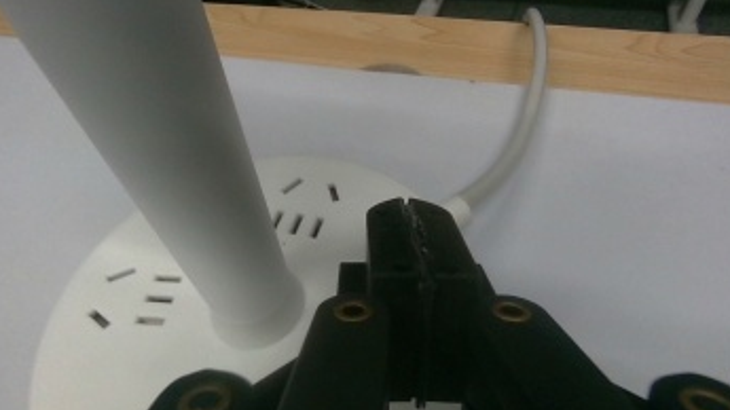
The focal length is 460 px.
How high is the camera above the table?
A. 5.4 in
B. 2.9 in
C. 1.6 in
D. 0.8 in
A. 5.4 in
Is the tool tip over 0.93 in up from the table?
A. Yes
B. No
A. Yes
